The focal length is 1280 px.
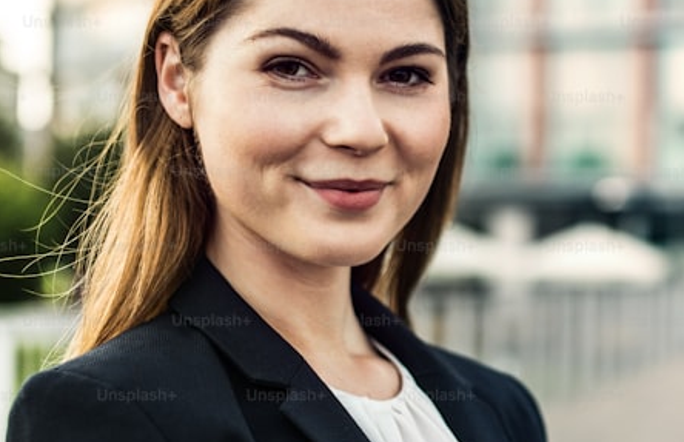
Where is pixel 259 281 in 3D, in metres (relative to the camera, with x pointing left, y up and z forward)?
(0.10, -0.07, 1.61)

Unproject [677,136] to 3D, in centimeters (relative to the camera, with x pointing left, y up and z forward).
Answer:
(-996, 252, 3742)

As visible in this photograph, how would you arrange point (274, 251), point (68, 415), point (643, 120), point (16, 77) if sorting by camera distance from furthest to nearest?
1. point (16, 77)
2. point (643, 120)
3. point (274, 251)
4. point (68, 415)

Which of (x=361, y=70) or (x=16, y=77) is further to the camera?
(x=16, y=77)

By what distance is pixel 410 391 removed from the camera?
1.77 metres

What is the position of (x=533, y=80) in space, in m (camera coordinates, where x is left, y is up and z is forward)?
(-5.97, 4.37, 39.55)

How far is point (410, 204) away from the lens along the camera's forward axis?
1607mm

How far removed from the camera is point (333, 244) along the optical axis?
154 centimetres

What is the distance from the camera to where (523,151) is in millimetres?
39648

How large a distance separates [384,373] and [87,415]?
0.57 metres

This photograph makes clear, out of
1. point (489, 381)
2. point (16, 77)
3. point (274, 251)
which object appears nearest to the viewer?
point (274, 251)

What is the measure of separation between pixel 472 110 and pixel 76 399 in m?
0.93

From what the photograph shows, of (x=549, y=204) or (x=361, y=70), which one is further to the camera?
(x=549, y=204)

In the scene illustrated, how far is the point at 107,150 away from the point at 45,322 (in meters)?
4.36

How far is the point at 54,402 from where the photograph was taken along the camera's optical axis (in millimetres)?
1325

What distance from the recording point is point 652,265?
25109mm

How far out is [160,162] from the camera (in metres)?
1.64

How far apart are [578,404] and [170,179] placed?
12.3m

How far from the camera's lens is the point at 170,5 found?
1584 mm

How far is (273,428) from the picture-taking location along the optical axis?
147cm

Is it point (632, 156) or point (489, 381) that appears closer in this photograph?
point (489, 381)

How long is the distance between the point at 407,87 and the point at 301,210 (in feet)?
0.68

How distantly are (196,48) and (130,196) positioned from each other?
0.79 ft
